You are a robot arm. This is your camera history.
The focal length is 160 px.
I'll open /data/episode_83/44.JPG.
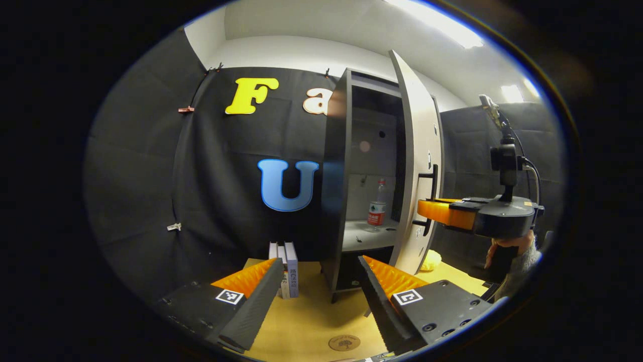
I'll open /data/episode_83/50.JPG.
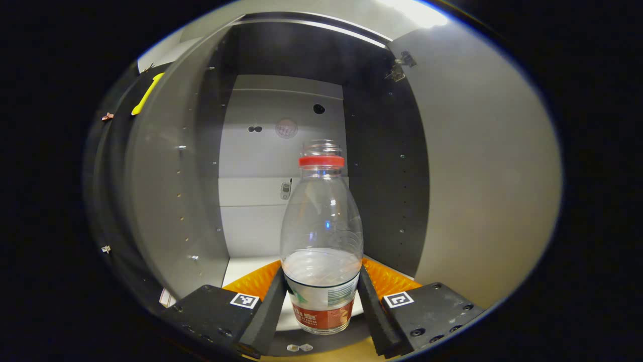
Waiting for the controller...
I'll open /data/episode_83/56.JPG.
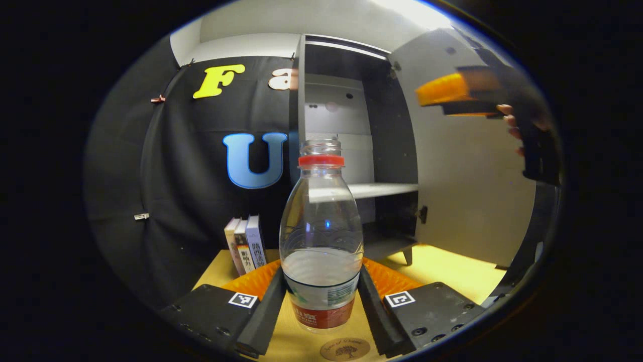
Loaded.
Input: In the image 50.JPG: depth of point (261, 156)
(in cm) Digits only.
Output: 37.8
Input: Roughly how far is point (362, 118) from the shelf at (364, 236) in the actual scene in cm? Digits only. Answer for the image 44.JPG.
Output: 61.2
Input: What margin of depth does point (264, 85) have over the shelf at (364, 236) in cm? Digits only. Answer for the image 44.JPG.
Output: 22.6
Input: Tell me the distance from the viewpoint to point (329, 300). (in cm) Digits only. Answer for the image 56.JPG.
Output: 8.9
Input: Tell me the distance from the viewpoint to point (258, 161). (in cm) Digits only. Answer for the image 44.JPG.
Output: 79.0
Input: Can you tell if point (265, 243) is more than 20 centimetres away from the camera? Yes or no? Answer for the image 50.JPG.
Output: yes
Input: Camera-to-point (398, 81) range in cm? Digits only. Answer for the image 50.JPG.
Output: 24.0
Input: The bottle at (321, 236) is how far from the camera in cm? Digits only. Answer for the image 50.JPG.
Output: 9.1
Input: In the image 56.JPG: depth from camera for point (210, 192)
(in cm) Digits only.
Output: 63.3
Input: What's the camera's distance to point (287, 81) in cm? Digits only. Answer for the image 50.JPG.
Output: 41.0
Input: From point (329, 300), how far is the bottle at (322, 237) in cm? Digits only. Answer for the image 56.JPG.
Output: 6.3
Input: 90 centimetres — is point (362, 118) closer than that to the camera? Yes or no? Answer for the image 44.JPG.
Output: yes
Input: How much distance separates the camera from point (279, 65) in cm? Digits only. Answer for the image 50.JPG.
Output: 33.5
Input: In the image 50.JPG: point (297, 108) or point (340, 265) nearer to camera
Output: point (340, 265)
